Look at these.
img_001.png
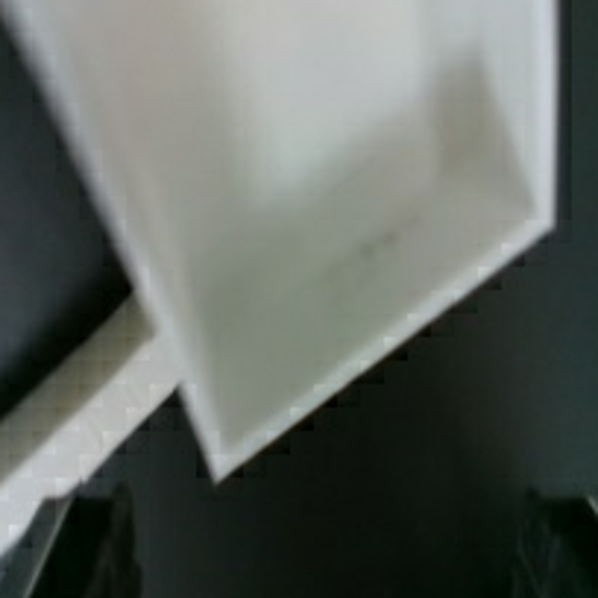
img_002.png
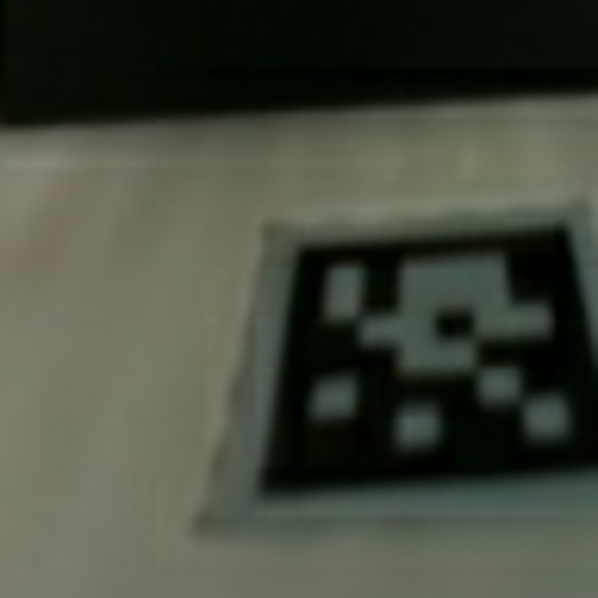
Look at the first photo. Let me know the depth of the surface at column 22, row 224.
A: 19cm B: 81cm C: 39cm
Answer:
A
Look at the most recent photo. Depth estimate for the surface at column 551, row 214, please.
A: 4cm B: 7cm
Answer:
B
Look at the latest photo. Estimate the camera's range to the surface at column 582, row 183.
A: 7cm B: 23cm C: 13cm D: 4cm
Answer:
A
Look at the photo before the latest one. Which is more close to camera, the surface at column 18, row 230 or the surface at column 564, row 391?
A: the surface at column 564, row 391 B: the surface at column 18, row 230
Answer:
B
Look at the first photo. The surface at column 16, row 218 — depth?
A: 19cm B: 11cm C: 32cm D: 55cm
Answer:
A
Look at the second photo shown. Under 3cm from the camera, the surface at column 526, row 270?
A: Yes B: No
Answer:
B
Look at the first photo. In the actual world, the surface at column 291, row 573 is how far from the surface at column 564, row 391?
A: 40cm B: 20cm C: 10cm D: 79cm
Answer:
B
